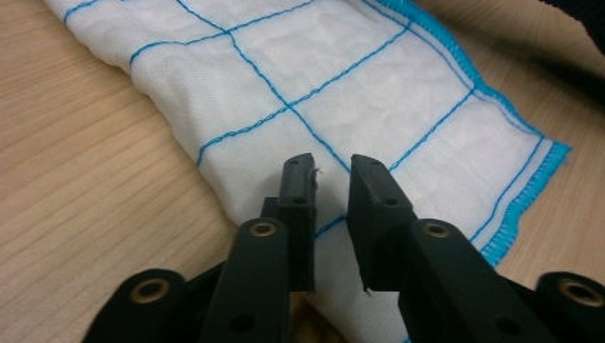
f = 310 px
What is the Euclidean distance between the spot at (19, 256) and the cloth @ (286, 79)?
about 11.2cm

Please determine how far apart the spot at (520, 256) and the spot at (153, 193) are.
about 13.9cm

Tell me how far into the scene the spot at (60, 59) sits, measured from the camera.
about 12.8cm

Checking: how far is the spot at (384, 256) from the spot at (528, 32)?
about 22.3cm

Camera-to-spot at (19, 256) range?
about 8.9cm

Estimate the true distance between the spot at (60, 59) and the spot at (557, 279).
about 17.8cm

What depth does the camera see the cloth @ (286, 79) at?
about 13.9cm

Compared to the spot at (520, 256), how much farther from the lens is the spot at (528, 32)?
about 9.0cm

